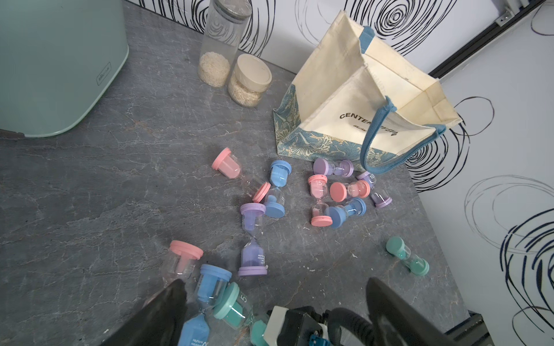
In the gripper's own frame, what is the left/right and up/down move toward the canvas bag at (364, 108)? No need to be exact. Right: 0.16 m / up: 0.03 m
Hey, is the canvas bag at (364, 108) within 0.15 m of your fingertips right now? No
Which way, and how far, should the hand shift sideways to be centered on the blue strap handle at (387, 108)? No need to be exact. Right: 0.17 m
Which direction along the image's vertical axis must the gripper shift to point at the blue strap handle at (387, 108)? Up
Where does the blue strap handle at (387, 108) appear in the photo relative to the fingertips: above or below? Above
